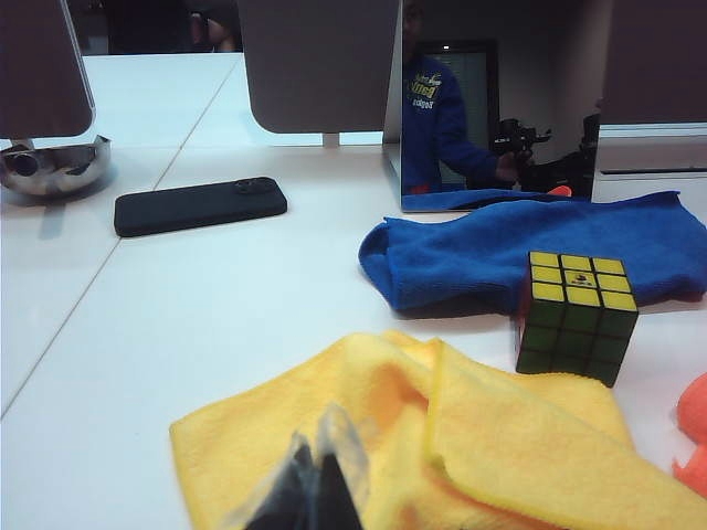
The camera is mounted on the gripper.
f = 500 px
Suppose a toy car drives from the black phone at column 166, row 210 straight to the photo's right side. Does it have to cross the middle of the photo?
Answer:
yes
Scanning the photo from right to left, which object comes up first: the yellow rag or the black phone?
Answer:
the yellow rag
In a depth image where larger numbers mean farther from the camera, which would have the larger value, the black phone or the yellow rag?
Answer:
the black phone
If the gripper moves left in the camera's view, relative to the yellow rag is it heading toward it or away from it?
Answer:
away from it
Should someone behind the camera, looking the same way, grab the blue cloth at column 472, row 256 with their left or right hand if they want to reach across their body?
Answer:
left
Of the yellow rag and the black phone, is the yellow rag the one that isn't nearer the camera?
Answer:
no
